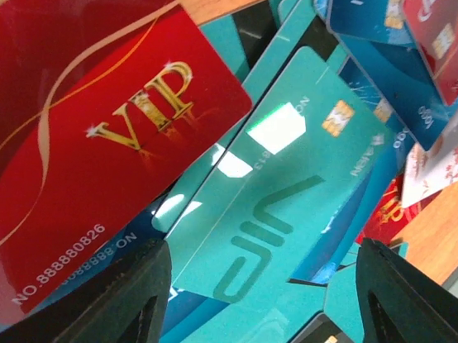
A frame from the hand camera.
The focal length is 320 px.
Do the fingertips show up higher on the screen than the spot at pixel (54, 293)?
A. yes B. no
A
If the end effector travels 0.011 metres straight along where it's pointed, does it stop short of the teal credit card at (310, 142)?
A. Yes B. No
A
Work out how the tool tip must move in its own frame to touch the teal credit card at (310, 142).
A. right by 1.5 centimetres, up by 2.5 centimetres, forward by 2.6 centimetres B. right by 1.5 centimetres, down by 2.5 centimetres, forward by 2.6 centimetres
A
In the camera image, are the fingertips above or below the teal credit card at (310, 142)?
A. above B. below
B
